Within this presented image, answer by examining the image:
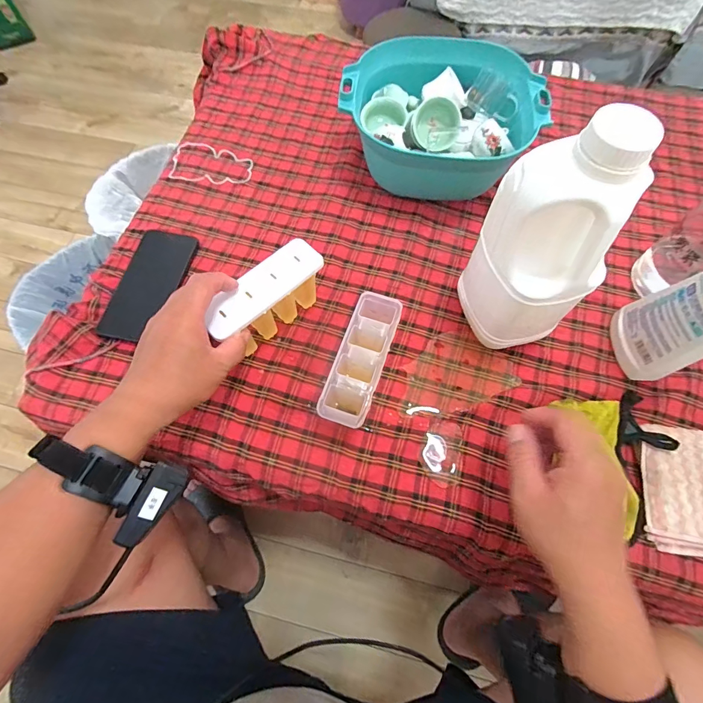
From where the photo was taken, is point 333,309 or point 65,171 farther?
point 65,171

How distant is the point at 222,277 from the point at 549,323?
0.351 metres

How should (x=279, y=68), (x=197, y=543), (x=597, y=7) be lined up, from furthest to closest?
(x=597, y=7) → (x=279, y=68) → (x=197, y=543)

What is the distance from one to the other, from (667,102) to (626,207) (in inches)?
23.71

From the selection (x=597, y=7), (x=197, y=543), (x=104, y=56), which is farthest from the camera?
(x=104, y=56)

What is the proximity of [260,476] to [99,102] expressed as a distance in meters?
1.629

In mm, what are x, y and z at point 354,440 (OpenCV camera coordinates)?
(3, 100, 436)

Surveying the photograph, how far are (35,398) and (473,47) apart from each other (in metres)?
0.721

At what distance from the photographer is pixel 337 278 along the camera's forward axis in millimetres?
525

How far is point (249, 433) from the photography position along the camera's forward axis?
437mm

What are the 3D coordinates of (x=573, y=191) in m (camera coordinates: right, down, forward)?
(0.164, -0.118, 0.287)

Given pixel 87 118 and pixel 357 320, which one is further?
pixel 87 118

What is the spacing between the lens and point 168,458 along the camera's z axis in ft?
1.441

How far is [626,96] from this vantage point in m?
0.666

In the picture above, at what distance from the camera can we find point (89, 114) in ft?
4.509

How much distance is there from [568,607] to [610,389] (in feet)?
0.877

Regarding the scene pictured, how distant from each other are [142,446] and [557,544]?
1.100 feet

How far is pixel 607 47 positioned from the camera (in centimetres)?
108.6

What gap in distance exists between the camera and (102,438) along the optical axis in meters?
0.303

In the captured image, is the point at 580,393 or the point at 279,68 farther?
the point at 279,68

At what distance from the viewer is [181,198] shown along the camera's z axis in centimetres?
57.9

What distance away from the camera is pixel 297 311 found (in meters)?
0.498

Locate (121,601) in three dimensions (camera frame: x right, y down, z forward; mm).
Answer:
(-222, 241, 375)
